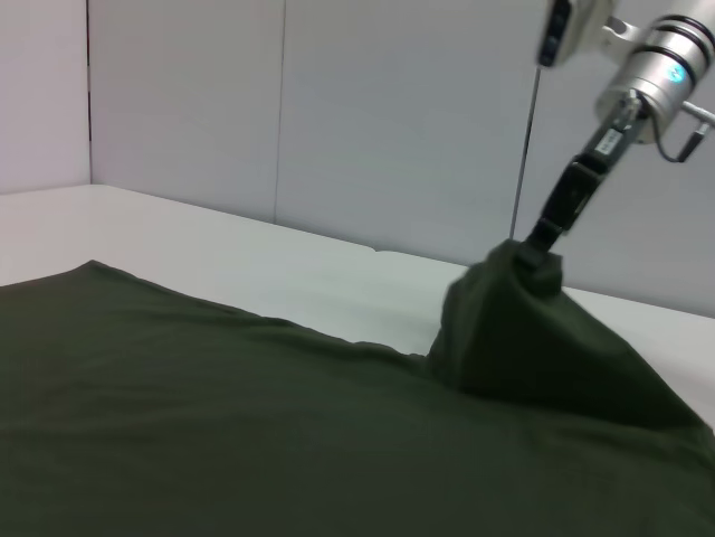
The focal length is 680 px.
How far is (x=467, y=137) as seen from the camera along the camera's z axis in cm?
91.7

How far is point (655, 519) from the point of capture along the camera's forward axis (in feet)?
1.36

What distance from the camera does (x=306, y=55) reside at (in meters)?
1.00

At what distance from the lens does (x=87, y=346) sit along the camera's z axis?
59.1cm

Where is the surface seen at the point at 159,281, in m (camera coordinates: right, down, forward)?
(-0.216, 0.009, 0.775)

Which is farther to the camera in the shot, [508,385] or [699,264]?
[699,264]

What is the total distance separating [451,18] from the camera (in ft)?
2.93

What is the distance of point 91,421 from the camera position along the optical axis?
474 mm

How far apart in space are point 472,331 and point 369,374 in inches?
3.72

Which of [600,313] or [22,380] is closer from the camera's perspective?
[22,380]

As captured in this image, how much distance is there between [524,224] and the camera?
2.974 feet

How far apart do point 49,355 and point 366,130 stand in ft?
1.86

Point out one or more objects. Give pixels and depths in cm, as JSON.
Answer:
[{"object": "cloth", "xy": [222, 402], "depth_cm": 51.4}]

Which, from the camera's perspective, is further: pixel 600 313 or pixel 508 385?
pixel 600 313

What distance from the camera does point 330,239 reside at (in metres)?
1.03

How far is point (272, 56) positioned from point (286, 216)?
243 millimetres

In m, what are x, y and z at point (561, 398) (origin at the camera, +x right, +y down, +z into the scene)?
(0.164, 0.098, 0.533)

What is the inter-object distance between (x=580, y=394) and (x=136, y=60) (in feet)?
3.08
